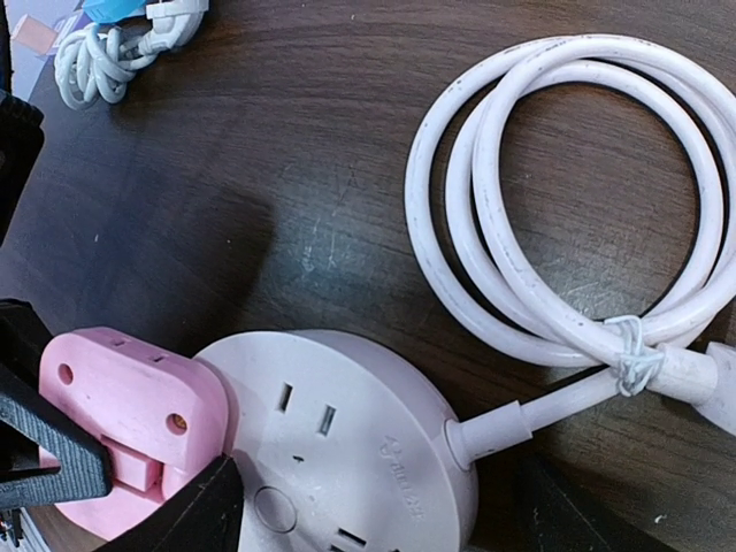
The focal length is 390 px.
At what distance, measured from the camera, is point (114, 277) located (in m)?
0.17

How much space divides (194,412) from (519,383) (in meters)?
0.09

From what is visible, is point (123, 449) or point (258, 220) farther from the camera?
point (258, 220)

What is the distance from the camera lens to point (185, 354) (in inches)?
5.80

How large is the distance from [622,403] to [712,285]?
41 mm

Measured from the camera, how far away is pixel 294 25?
0.15 meters

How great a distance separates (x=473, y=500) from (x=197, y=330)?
4.69 inches

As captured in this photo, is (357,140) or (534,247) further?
(357,140)

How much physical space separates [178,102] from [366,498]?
19.7 cm

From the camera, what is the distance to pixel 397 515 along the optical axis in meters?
0.08

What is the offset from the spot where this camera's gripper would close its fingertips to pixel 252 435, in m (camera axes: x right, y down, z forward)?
(-0.034, -0.011, 0.003)

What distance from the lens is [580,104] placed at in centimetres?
10.3

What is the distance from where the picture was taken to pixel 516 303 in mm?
95

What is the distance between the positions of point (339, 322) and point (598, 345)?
7.7 centimetres

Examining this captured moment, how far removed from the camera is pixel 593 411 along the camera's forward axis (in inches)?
3.61

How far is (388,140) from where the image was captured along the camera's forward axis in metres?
0.12

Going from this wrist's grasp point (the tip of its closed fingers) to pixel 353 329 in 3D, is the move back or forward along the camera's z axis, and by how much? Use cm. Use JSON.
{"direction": "forward", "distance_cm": 2.9}

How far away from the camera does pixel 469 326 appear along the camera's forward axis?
103 millimetres

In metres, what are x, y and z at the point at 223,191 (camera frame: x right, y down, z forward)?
(-0.062, -0.034, 0.150)

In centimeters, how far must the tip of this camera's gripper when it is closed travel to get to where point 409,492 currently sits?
1.7

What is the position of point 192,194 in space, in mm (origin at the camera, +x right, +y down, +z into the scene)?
(-80, -35, 157)

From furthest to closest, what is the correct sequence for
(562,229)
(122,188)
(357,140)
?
1. (122,188)
2. (357,140)
3. (562,229)

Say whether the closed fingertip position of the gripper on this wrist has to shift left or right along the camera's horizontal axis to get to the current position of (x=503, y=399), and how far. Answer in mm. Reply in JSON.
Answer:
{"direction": "right", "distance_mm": 35}

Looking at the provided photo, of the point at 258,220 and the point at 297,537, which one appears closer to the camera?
the point at 297,537

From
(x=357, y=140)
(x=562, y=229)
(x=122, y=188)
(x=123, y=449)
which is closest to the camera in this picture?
(x=123, y=449)

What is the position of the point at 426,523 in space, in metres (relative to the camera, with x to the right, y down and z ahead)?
(0.012, 0.057, 0.076)

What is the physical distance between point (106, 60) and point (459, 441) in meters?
0.25
